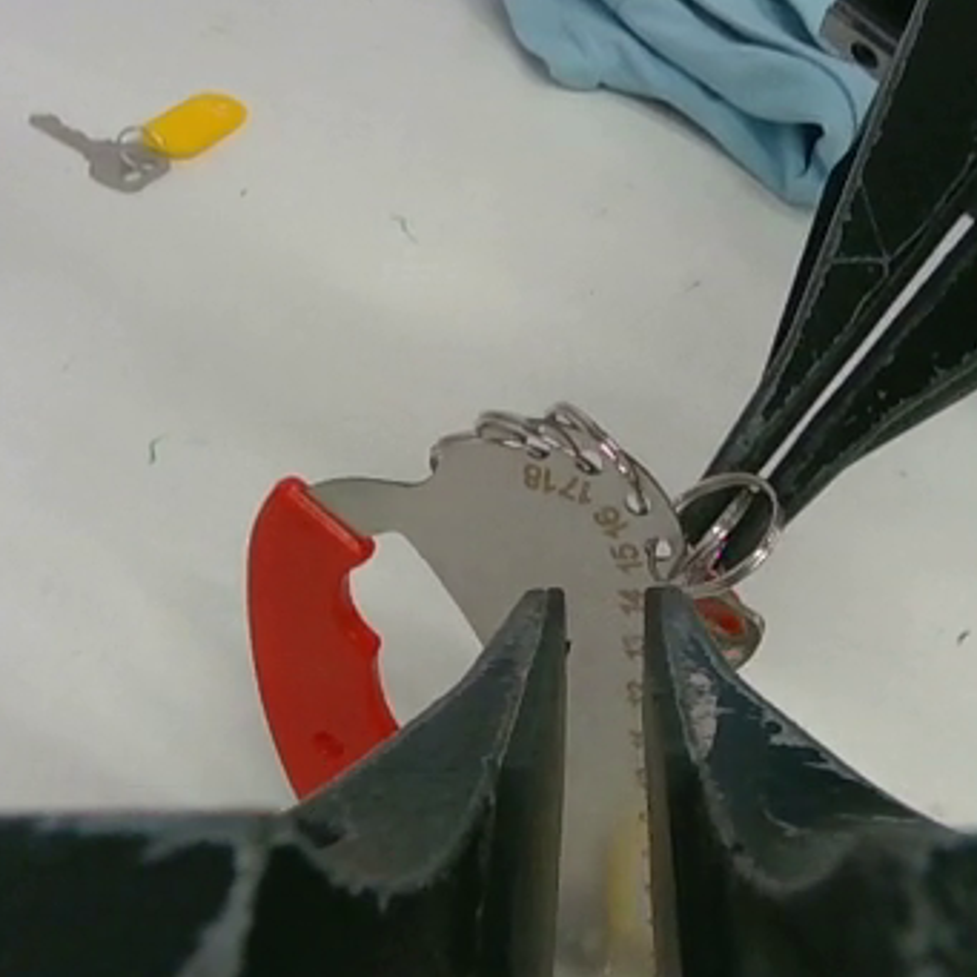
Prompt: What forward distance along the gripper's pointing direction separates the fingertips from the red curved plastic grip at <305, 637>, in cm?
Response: 2.1 centimeters

